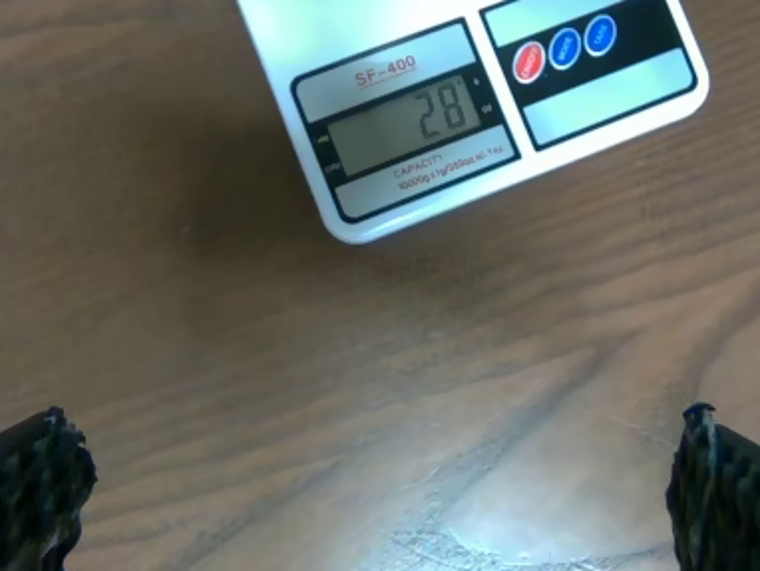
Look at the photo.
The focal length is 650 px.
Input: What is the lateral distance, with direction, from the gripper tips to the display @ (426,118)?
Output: 1.6 cm right
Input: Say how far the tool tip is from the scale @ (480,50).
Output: about 17.2 cm
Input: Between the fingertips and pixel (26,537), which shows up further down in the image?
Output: pixel (26,537)
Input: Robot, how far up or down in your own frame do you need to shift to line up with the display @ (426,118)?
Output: 0.8 cm up
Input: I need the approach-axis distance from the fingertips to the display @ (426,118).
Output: about 15.1 cm
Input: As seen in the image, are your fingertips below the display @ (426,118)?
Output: yes
